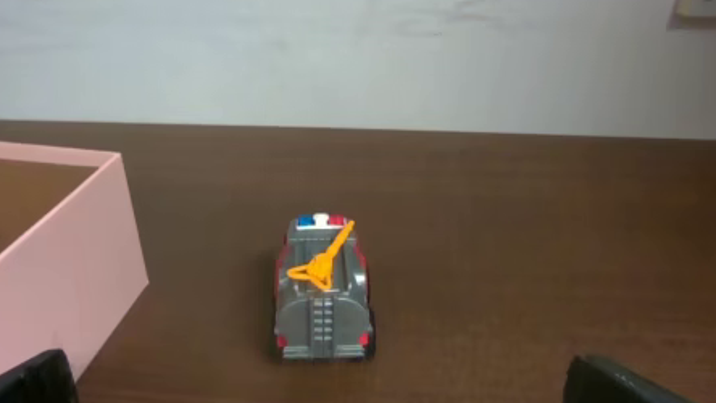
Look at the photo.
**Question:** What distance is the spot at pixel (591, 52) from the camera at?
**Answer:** Roughly 57.6 cm from the viewpoint.

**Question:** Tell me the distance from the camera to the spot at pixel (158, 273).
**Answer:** About 37.8 cm from the camera.

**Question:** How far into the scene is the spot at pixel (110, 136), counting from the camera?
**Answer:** The camera is 58.0 cm from the spot at pixel (110, 136).

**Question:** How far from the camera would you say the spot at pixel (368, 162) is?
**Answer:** 55.1 cm from the camera.

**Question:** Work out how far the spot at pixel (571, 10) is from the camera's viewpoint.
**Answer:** The depth is 55.3 cm.

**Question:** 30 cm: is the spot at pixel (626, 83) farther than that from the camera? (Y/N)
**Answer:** Y

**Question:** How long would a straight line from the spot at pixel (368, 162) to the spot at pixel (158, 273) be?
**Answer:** Around 25.2 cm, point to point.

